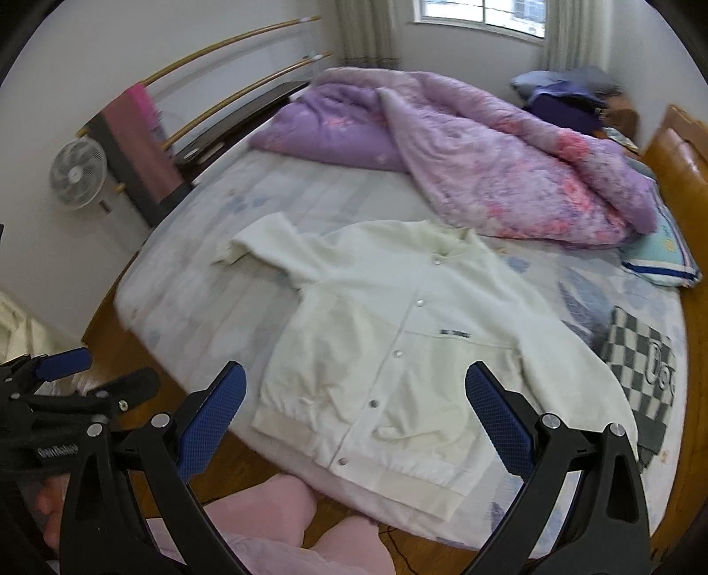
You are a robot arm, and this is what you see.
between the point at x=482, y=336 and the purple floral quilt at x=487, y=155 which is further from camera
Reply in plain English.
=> Of the point at x=482, y=336 and the purple floral quilt at x=487, y=155, the more distant from the viewpoint is the purple floral quilt at x=487, y=155.
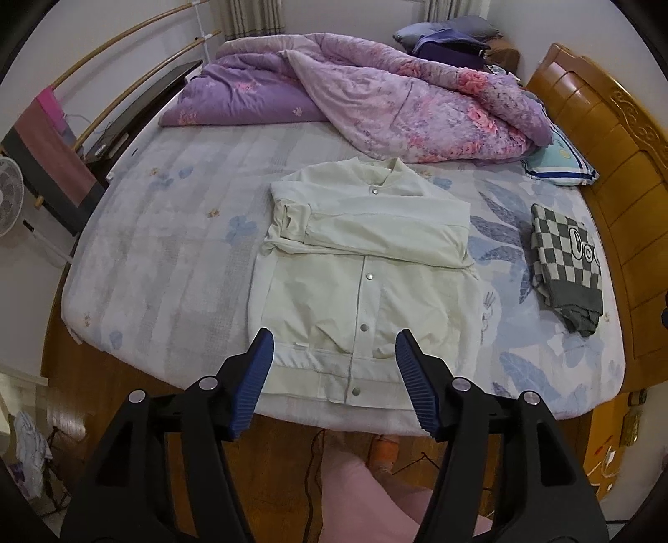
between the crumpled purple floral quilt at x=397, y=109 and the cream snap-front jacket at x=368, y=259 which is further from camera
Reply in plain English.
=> Of the crumpled purple floral quilt at x=397, y=109 and the cream snap-front jacket at x=368, y=259, the more distant from the viewpoint is the crumpled purple floral quilt.
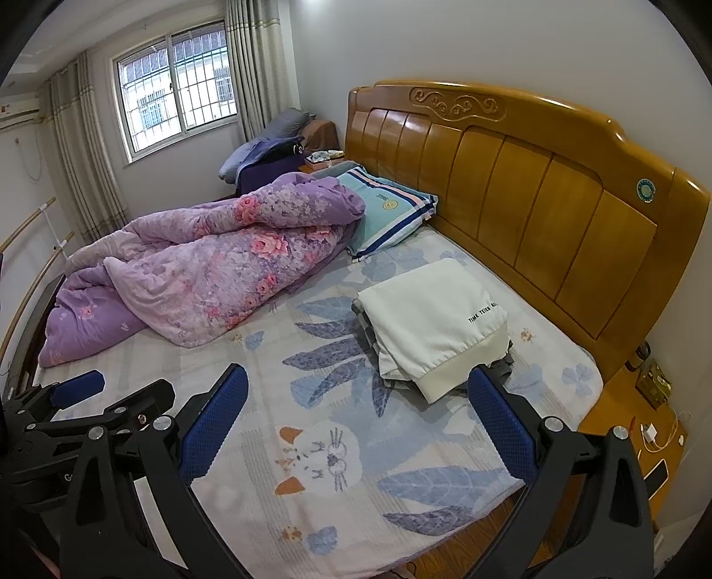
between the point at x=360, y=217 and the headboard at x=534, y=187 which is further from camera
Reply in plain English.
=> Of the point at x=360, y=217 and the headboard at x=534, y=187, the more distant from the viewpoint is the point at x=360, y=217.
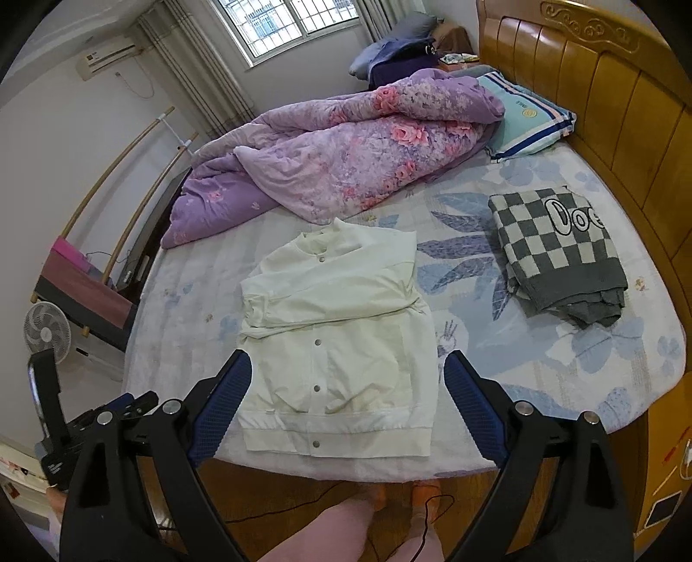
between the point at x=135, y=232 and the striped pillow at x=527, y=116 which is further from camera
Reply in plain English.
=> Of the point at x=135, y=232 and the striped pillow at x=527, y=116, the more distant from the viewpoint is the point at x=135, y=232.
